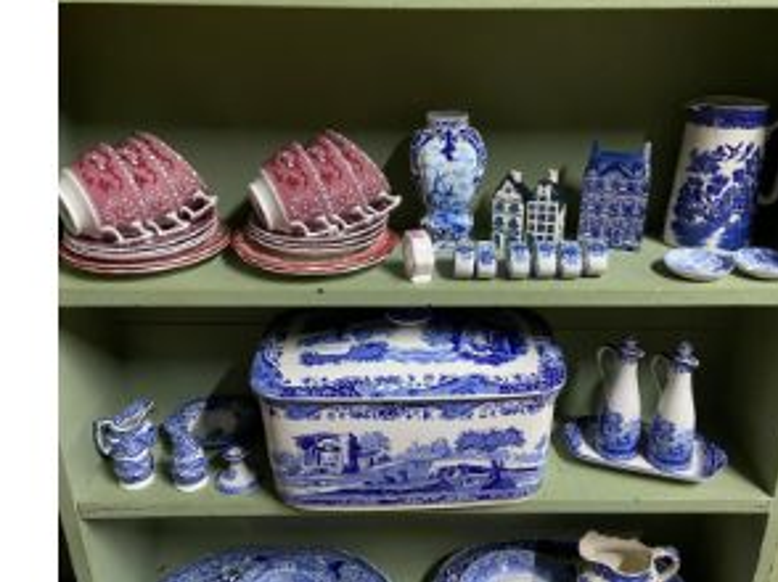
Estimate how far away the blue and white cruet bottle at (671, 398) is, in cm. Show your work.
Edge pixels: (680, 342), (670, 472)
Real span ~ 17.4 cm
Span in the image = sqrt((680 - 670)**2 + (472 - 342)**2) = 130 px
Focal length ~ 750 px
Distance = focal length * real span / span in the image = 750 * 17.4 / 130 = 100.4 cm
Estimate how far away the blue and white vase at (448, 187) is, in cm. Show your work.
Edge pixels: (446, 110), (446, 245)
Real span ~ 15.6 cm
Span in the image = 245 - 110 = 135 px
Distance = focal length * real span / span in the image = 750 * 15.6 / 135 = 86.7 cm
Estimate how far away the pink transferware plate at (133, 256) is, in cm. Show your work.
Edge pixels: (59, 256), (227, 246)
Real span ~ 18.7 cm
Span in the image = sqrt((227 - 59)**2 + (256 - 246)**2) = 168 px
Distance = focal length * real span / span in the image = 750 * 18.7 / 168 = 83.5 cm
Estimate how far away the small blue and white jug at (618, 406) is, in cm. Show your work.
Edge pixels: (622, 339), (616, 459)
Real span ~ 16.4 cm
Span in the image = sqrt((622 - 616)**2 + (459 - 339)**2) = 120 px
Distance = focal length * real span / span in the image = 750 * 16.4 / 120 = 102.5 cm
